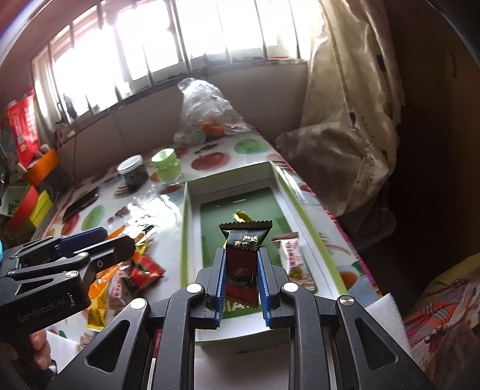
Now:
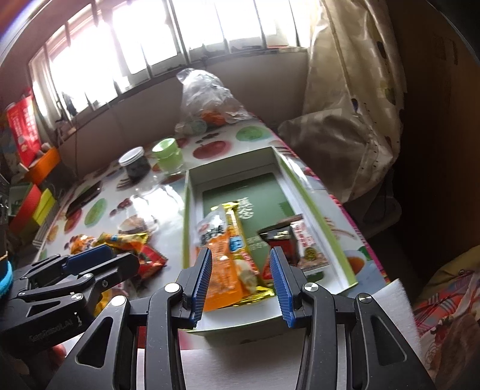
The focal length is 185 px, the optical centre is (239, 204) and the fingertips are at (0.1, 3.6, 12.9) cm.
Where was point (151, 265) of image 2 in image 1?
[149, 275]
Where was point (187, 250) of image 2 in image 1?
[185, 262]
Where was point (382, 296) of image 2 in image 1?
[374, 310]
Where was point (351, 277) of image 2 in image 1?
[343, 291]
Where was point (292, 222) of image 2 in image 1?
[286, 240]
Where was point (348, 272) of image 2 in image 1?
[340, 286]
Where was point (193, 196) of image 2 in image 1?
[191, 208]
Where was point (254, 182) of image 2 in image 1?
[252, 196]
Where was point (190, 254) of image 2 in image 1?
[188, 266]
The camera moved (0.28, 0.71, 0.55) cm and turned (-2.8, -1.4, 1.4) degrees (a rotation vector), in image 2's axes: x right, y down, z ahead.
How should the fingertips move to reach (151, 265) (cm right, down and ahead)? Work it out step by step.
Match in image 1: (149, 275)
Lens distortion: too large to triangulate
Depth by eye ≈ 20.5 cm
Right of the camera ≈ -11.1 cm
Down from the camera ≈ 7.6 cm
Offset = (right, down, depth) - fingertips = (-11.1, 7.6, 20.5) - (0.1, 3.6, 12.9) = (-11.2, 4.0, 7.6) cm
Is that point where the fingertips would close? no
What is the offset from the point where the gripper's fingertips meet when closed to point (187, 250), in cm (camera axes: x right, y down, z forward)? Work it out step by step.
Match in image 1: (185, 262)
Lens distortion: small
With the camera's turn undone = (185, 262) rotated by (2.8, 1.4, -1.4) degrees = (192, 253)
Disparity in x = 192 - 187 = 5 px, too small to triangulate
Depth by eye ≈ 19.5 cm
Right of the camera ≈ -5.7 cm
Down from the camera ≈ 5.1 cm
Offset = (right, down, depth) - fingertips = (-5.7, 5.1, 19.5) - (0.1, 3.6, 12.9) = (-5.8, 1.5, 6.6) cm
Is that point where the fingertips would close? no
